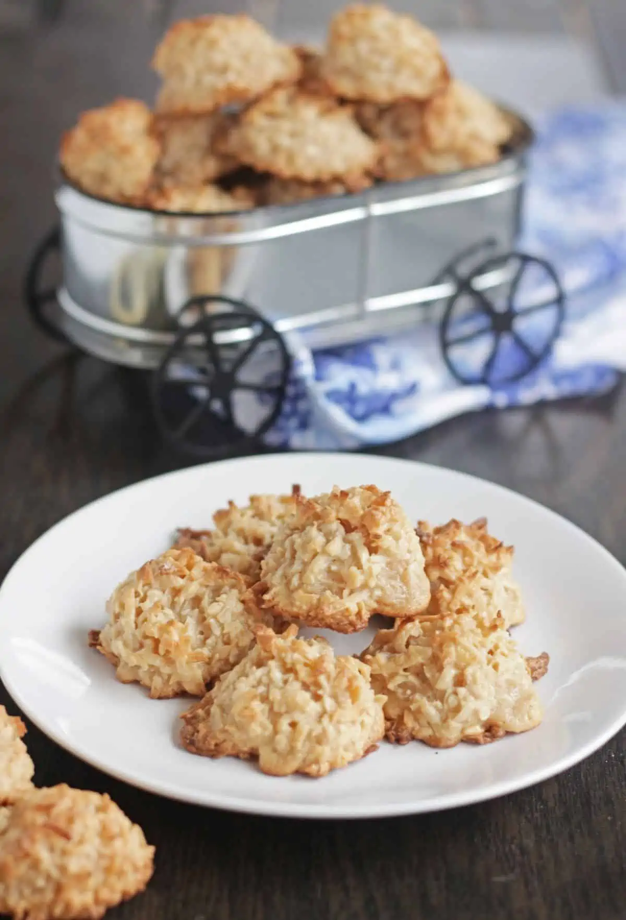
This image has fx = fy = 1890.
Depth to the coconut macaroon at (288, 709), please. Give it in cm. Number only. 53
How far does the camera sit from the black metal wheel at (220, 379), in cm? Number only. 73
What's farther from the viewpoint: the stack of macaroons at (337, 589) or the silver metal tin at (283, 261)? silver metal tin
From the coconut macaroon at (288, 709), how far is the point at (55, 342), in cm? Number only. 35
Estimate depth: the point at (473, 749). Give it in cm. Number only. 54
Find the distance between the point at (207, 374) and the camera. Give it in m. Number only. 0.74
